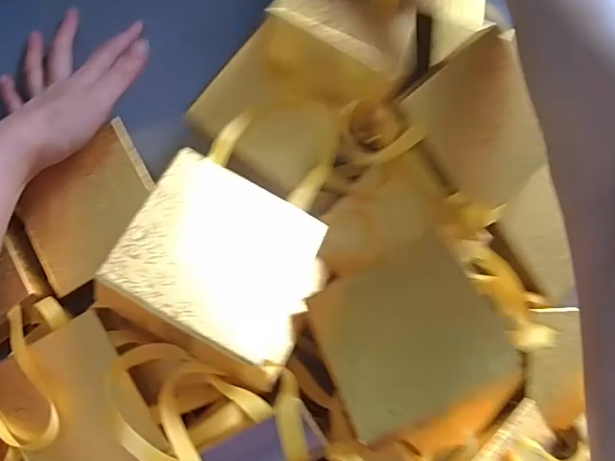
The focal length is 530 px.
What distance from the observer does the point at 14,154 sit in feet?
0.872

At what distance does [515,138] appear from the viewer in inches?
13.09

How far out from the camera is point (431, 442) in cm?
30.2

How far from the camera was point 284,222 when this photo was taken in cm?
28.6

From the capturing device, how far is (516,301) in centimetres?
33.7

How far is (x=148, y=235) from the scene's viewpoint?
25.2cm

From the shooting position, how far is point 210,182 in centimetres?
27.6
